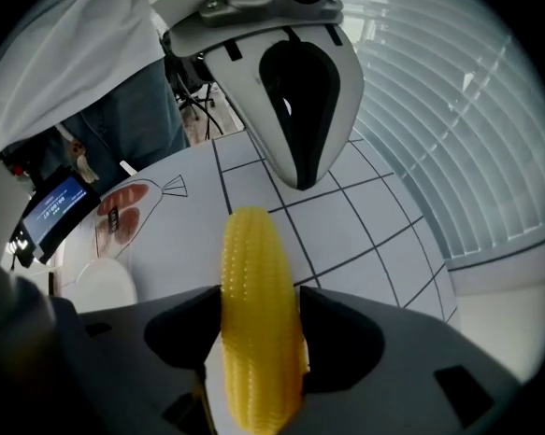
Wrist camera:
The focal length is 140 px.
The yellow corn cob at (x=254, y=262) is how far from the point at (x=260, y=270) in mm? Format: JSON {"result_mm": 6}
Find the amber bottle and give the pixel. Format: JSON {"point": null}
